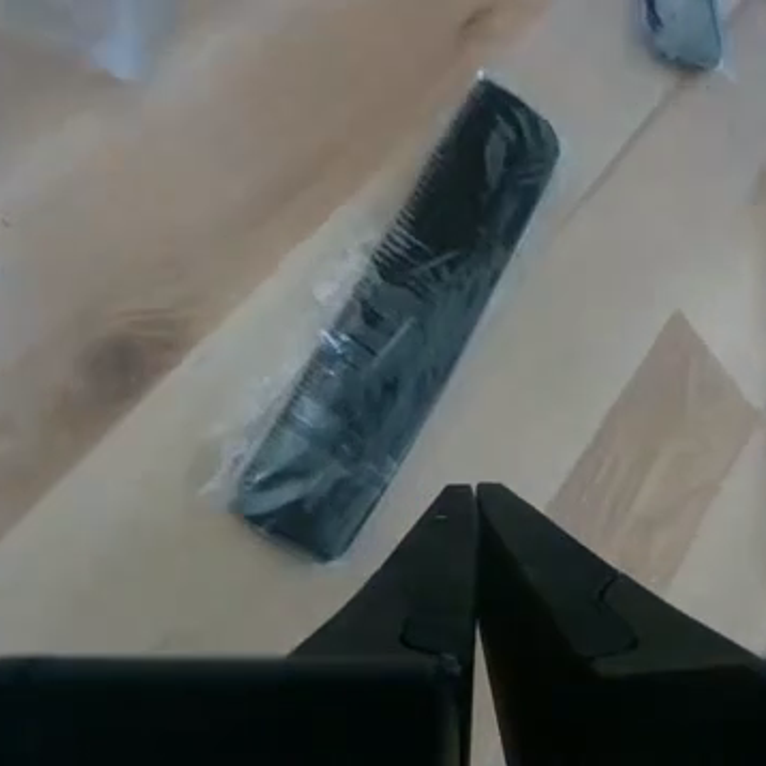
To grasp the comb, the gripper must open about 0.03 m.
